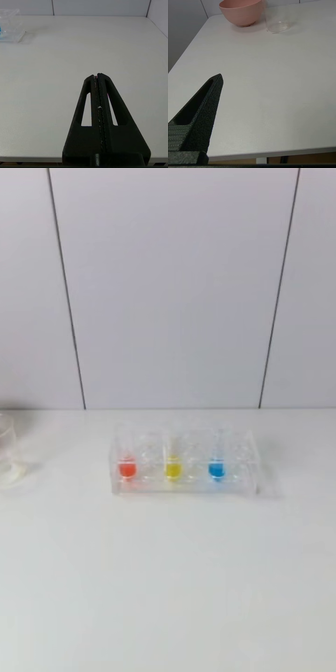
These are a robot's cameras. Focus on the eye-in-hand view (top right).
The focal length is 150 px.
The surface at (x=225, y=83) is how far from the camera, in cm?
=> Maybe 33.3 cm.
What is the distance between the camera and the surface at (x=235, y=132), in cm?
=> Looks like 24.6 cm.
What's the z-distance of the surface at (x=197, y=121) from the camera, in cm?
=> It's 8.1 cm away.
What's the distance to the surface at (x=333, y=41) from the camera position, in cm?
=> Looks like 35.7 cm.
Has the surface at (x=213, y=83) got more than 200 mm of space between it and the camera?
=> no
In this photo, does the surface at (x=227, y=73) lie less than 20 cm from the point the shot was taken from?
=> no
